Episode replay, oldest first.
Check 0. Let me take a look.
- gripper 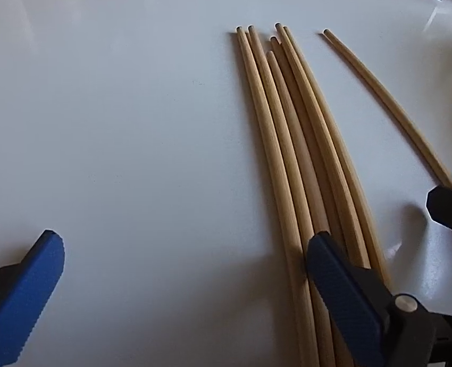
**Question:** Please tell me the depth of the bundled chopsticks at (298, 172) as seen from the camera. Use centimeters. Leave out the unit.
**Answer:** 14.6

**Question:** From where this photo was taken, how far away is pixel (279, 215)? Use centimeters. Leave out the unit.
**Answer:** 13.8

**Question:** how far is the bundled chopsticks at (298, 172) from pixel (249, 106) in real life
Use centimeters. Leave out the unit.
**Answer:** 4.6

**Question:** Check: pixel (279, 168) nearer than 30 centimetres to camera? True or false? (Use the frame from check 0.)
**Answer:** True.

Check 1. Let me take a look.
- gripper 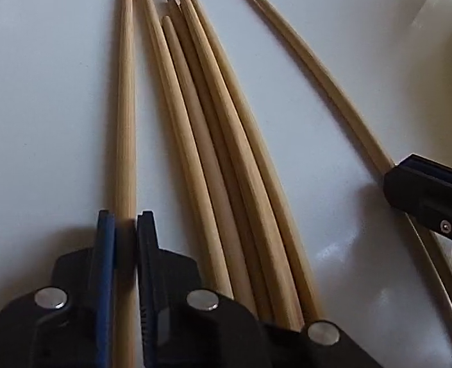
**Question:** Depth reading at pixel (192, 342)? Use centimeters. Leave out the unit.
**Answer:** 7.7

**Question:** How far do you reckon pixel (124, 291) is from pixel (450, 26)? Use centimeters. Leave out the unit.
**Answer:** 29.9

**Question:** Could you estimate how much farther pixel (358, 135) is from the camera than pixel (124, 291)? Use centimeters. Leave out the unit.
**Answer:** 6.0

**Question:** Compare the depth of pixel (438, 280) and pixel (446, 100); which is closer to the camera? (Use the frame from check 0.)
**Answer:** pixel (438, 280)

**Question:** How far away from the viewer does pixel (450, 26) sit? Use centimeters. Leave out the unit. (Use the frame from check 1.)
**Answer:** 26.1

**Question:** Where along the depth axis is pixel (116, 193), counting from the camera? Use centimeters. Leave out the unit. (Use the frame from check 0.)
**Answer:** 13.5

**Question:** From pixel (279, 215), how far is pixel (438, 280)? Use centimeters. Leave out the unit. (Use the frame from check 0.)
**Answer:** 9.2

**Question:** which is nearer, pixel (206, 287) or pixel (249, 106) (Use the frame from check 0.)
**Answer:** pixel (206, 287)

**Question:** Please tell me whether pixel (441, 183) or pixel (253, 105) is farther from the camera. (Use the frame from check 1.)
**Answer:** pixel (253, 105)

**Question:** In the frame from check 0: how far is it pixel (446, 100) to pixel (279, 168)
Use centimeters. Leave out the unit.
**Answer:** 15.7

